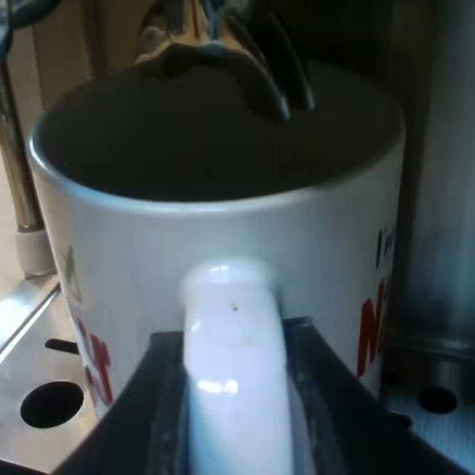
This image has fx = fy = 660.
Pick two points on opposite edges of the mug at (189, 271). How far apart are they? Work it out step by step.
Actual span: about 7.5 cm
Endpoints: (60, 276), (391, 265)
Apparent span = sqrt((391 - 60)^2 + (276 - 265)^2) = 331 px
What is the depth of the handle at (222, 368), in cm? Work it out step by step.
Actual span: about 1.5 cm
Endpoints: (187, 371), (286, 365)
Apparent span = sqrt((286 - 187)^2 + (371 - 365)^2) = 99 px
Distance from the camera = focal length * actual span / apparent span = 660 * 1.5 / 99 = 10.0 cm
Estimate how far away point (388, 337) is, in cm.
21.4
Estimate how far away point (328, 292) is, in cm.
13.4
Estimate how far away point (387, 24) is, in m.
0.161
